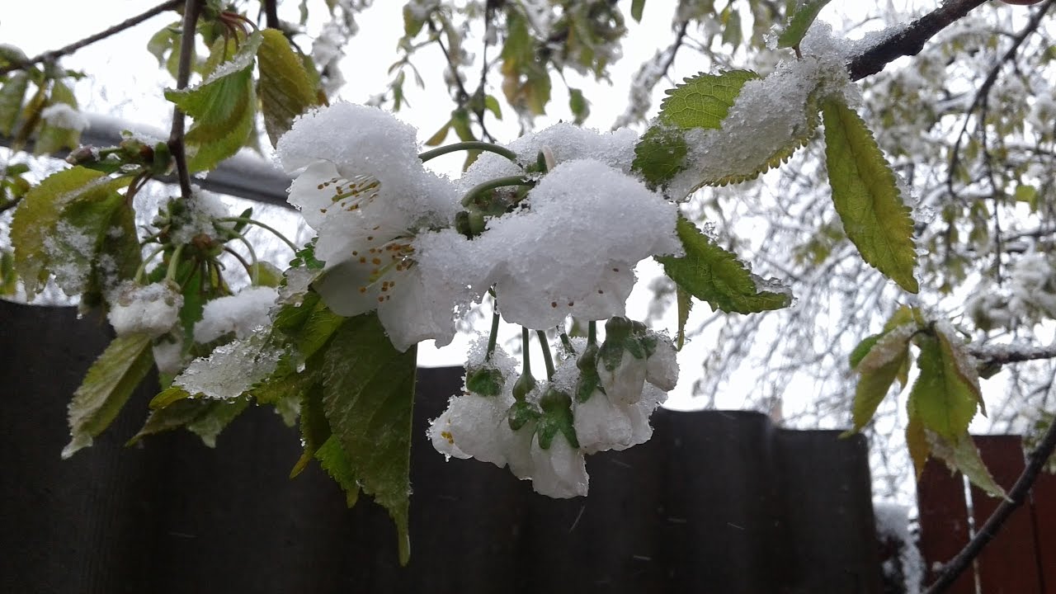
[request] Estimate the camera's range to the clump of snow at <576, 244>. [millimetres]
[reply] 181 millimetres
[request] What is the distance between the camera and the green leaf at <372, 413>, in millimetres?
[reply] 200 millimetres
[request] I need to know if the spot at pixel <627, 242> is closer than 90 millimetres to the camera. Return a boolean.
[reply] False
